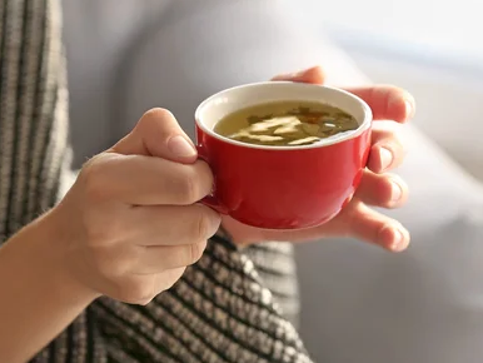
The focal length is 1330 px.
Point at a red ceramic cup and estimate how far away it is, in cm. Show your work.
Pixel: (283, 167)
Edge pixels: (200, 155), (366, 163)
Apparent size = sqrt((366 - 200)^2 + (163 - 155)^2) = 166 px
Physical size: about 9.0 cm
Depth = focal length * physical size / apparent size = 1330 * 9.0 / 166 = 72.1 cm
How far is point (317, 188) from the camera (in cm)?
72.3
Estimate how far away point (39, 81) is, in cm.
98.8
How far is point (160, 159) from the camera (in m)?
0.729
